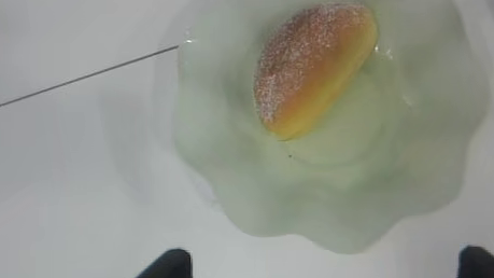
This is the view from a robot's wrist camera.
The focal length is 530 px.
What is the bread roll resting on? a wavy-edged plate
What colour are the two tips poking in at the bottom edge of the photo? black
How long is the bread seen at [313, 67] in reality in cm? 10.9
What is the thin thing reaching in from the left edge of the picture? It is a thin, dark, straight line, like a wire or a seam.
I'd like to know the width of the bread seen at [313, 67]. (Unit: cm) 6.3
